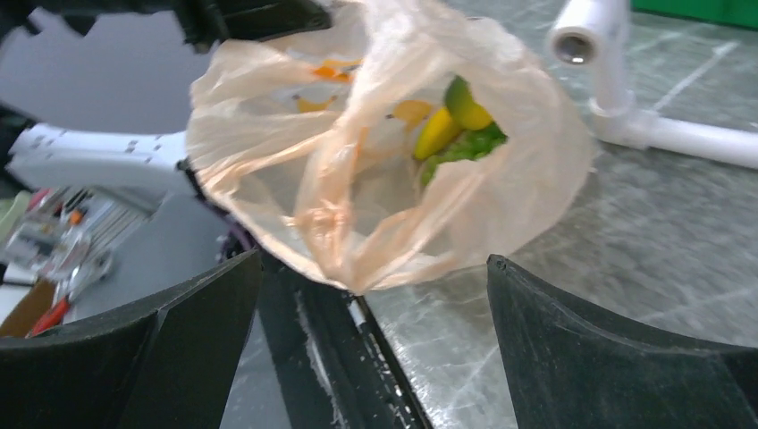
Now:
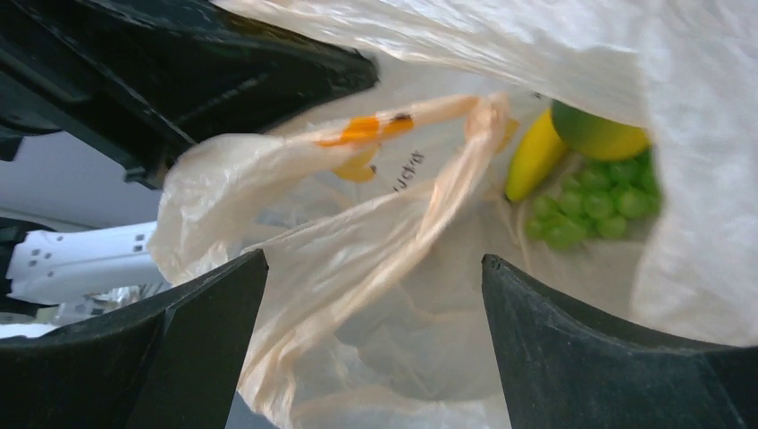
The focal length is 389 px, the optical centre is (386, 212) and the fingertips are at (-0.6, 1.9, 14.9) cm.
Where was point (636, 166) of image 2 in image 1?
[490, 139]
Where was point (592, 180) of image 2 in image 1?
[463, 145]
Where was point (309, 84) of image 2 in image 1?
[296, 17]
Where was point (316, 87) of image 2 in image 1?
[299, 20]
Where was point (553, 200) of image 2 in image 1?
[440, 158]
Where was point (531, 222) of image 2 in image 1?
[425, 173]
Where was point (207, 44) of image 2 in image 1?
out of view
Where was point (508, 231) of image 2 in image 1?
[411, 179]
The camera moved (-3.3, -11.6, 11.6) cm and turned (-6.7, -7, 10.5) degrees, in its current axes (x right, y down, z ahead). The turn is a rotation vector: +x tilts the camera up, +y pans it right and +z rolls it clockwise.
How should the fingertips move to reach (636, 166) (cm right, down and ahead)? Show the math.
Match in image 1: (490, 139)
Lens distortion: small
Corrected for the turn = (490, 139) rotated by (6.7, 7, -10.5) degrees = (526, 63)
Shift in x = 526 - 636 = -110 px
Pixels from centre = 526 - 386 = 140 px
Depth = (focal length · move right - pixels from centre · move ahead) / shift = (389 · (-3.3) - 140 · 11.6) / (-110) = (-1283.7 - 1624) / (-110) = -2907.7 / (-110) = 26.4 cm
Right of the camera ≈ 17.2 cm
Down from the camera ≈ -3.2 cm
Offset = (right, down, depth) - fingertips = (17.2, -3.2, 26.4) - (-0.6, 1.9, 14.9) = (17.8, -5.1, 11.5) cm
Would the fingertips close on that exact spot? no
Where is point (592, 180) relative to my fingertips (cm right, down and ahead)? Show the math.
Match in image 1: (463, 145)
Lens distortion: small
Corrected for the turn = (463, 145) rotated by (6.7, 7, -10.5) degrees = (498, 76)
Shift in y = 76 - 180 = -104 px
Pixels from centre = 76 - 212 = -136 px
Depth = (focal length · move down - pixels from centre · move ahead) / shift = (389 · (-11.6) - (-136) · 11.6) / (-104) = (-4512.4 - (-1577.6)) / (-104) = -2934.8 / (-104) = 28.2 cm
Right of the camera ≈ 15.1 cm
Down from the camera ≈ -2.3 cm
Offset = (right, down, depth) - fingertips = (15.1, -2.3, 28.2) - (-0.6, 1.9, 14.9) = (15.7, -4.2, 13.3) cm
Would the fingertips close on that exact spot? no
